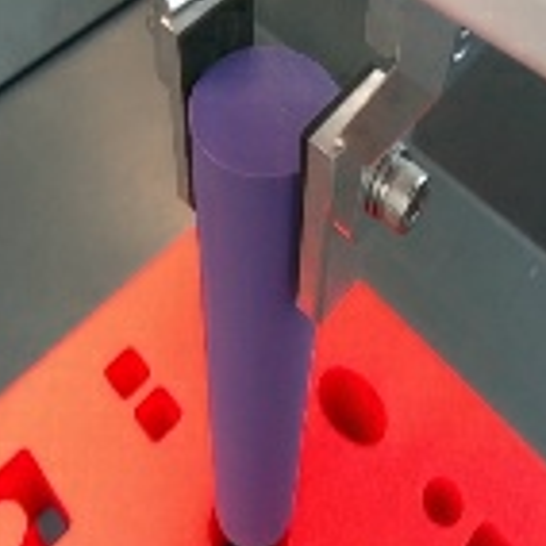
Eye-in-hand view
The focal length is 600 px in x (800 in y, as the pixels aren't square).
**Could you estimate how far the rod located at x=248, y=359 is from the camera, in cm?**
15.0 cm.

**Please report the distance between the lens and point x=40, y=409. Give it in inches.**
11.1 in.

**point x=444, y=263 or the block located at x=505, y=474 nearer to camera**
The block located at x=505, y=474.

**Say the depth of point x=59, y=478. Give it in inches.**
10.4 in.

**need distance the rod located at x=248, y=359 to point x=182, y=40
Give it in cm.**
5.8 cm.

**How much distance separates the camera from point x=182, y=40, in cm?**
12.6 cm.

